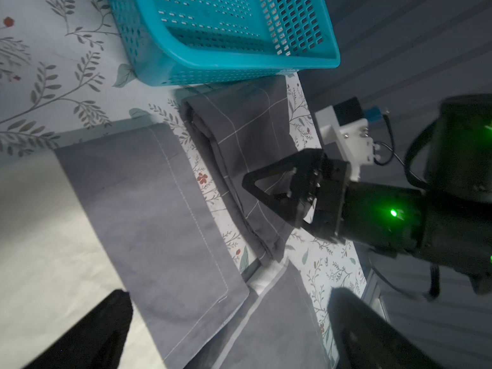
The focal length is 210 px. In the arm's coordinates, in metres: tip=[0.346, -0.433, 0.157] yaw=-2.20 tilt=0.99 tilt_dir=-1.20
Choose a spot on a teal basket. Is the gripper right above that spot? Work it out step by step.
Teal basket: at (199, 35)
Spot straight below the gripper: (139, 274)
Error right in the picture ~ 0.049 m
Error up in the picture ~ 0.288 m
Picture right, in the arm's axes = (cos(yaw), sin(yaw)) = (cos(-2.20), sin(-2.20)) = (-0.589, -0.808)
Picture up, in the arm's axes = (-sin(yaw), cos(yaw)) = (0.808, -0.589)
Move = error right * picture right + error up * picture up = 0.049 * (-0.589, -0.808) + 0.288 * (0.808, -0.589) = (0.204, -0.209) m
New position = tip + move = (0.346, -0.433) + (0.204, -0.209) = (0.550, -0.642) m
Length of the move = sqrt(0.204**2 + (-0.209)**2) = 0.292 m
Lined up (within 0.02 m)? 0.292 >= 0.02, so no
